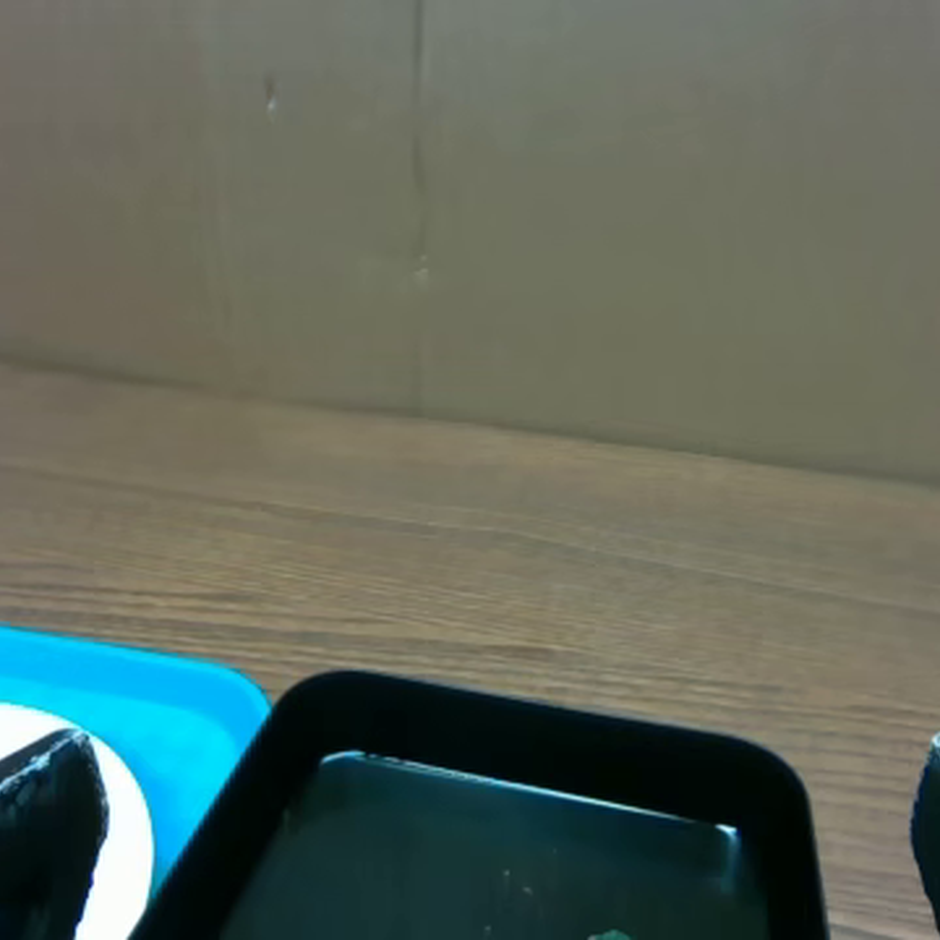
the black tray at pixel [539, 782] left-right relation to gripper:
Right
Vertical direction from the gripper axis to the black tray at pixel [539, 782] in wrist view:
Down
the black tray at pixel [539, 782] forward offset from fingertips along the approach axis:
17.1 cm
